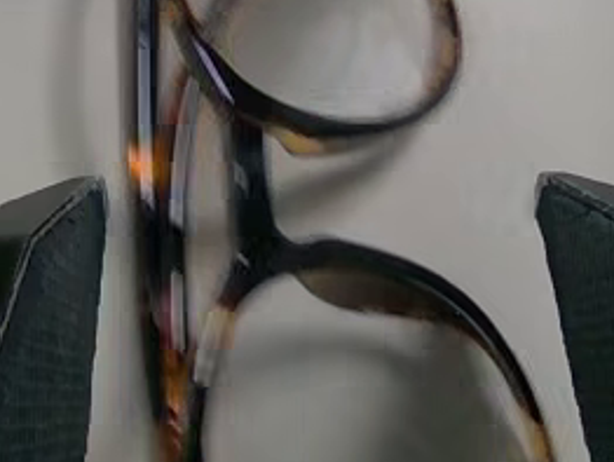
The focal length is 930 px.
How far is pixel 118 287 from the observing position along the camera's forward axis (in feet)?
0.400

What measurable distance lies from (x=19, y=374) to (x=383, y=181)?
0.063 m

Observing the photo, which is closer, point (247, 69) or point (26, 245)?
point (26, 245)

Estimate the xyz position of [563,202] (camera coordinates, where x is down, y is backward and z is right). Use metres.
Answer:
(-0.003, -0.105, 0.028)

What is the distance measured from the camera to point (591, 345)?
0.319 feet

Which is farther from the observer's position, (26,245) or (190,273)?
(190,273)

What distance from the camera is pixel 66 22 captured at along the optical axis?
0.135 meters

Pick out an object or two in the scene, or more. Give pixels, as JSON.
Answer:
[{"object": "glasses", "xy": [282, 268]}]

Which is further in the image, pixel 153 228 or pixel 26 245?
pixel 153 228

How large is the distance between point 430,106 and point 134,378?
5.5 centimetres

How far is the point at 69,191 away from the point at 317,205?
3.3 cm

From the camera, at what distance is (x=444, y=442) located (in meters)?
0.117

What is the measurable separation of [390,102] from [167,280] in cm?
4.0

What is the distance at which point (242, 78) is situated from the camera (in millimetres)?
132

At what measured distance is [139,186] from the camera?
12.6cm

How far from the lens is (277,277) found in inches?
4.83

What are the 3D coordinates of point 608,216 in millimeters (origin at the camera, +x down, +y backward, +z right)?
(-2, -90, 28)

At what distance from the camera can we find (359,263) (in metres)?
0.124
